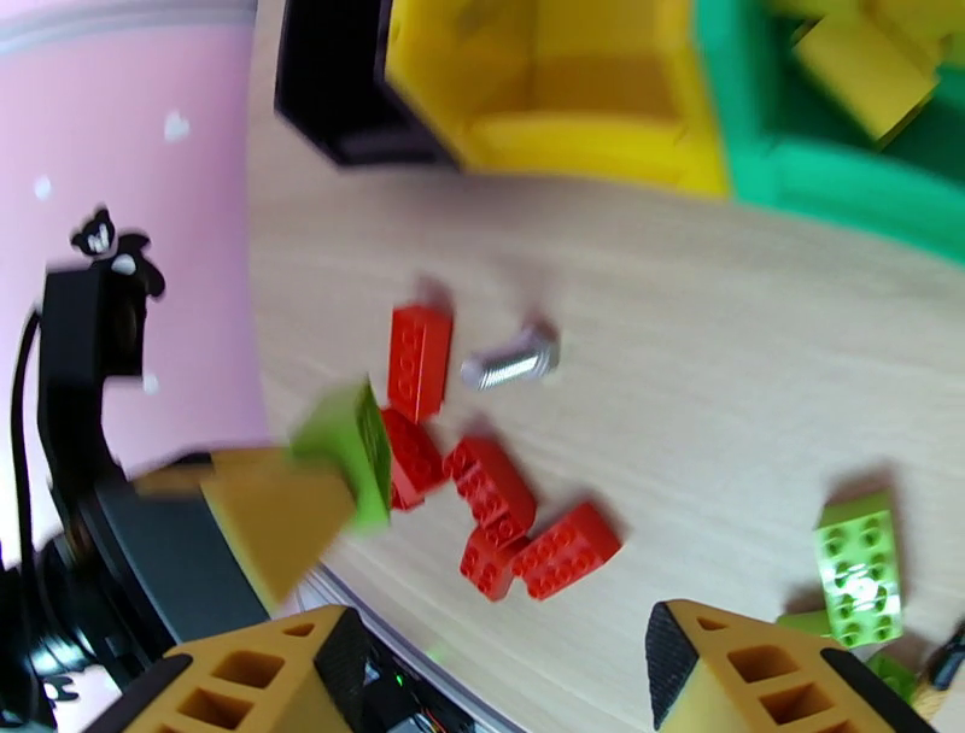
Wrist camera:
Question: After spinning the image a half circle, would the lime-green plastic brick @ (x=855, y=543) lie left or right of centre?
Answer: left

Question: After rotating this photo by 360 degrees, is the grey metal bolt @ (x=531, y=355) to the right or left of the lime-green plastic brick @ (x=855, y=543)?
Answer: left

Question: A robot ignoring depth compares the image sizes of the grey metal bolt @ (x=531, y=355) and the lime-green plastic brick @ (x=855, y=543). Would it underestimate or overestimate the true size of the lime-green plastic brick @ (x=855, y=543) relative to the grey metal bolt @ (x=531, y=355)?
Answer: overestimate

